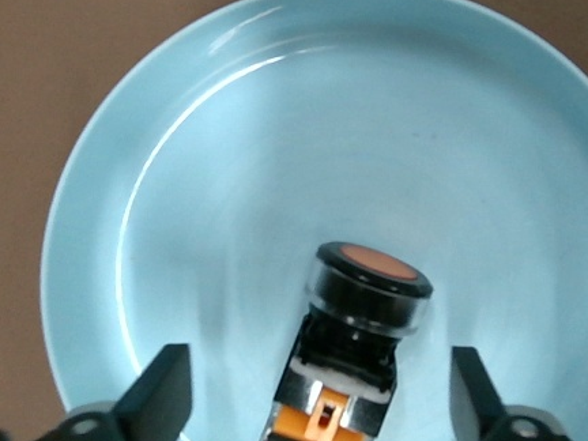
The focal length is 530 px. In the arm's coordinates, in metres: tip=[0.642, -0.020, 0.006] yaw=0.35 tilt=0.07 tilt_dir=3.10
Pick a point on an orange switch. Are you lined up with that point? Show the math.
Orange switch: at (346, 373)
Where the gripper would land: (319, 382)
Error right in the picture ≈ 0.011 m
Error up in the picture ≈ 0.014 m
Picture right, in the arm's axes = (cos(yaw), sin(yaw)) = (cos(0.35), sin(0.35)) = (0.939, 0.343)
Picture up, in the arm's axes = (-sin(yaw), cos(yaw)) = (-0.343, 0.939)
Move = error right × picture right + error up × picture up = 0.011 × (0.939, 0.343) + 0.014 × (-0.343, 0.939) = (0.006, 0.017) m
Goal = tip + move = (0.642, -0.020) + (0.006, 0.017) = (0.648, -0.003) m
Distance to move = √(0.006² + 0.017²) = 0.018 m
Lined up (within 0.02 m)? 0.018 < 0.02, so yes
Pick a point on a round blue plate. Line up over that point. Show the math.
Round blue plate: at (362, 123)
Where the gripper would land: (319, 382)
Error right in the picture ≈ 0.014 m
Error up in the picture ≈ 0.080 m
Picture right, in the arm's axes = (cos(yaw), sin(yaw)) = (cos(0.35), sin(0.35)) = (0.939, 0.343)
Picture up, in the arm's axes = (-sin(yaw), cos(yaw)) = (-0.343, 0.939)
Move = error right × picture right + error up × picture up = 0.014 × (0.939, 0.343) + 0.080 × (-0.343, 0.939) = (-0.014, 0.080) m
Goal = tip + move = (0.642, -0.020) + (-0.014, 0.080) = (0.628, 0.060) m
Distance to move = √((-0.014)² + 0.080²) = 0.081 m
Lined up already (within 0.02 m)? 0.081 ≥ 0.02, so no
